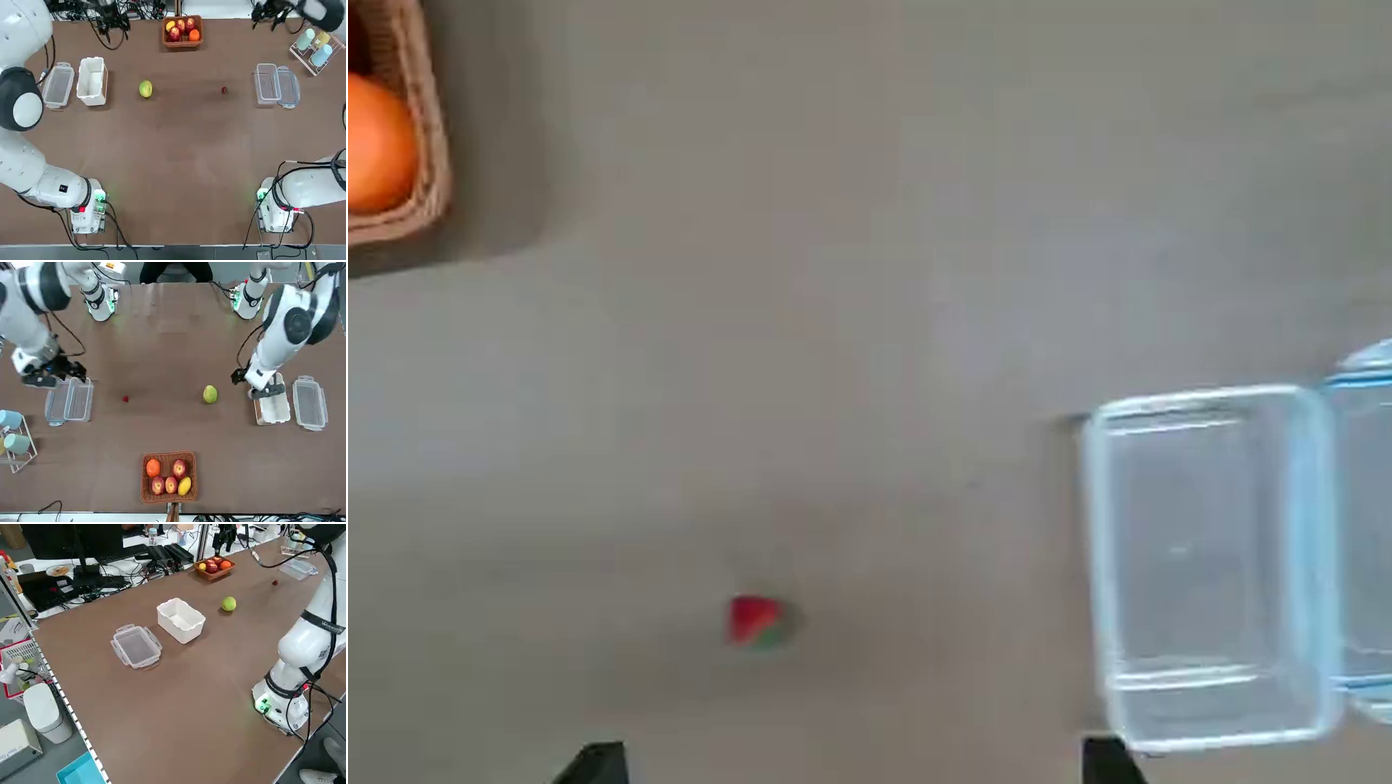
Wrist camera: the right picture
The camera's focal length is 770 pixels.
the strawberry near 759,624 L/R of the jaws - left
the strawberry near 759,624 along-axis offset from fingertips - 32.2 cm
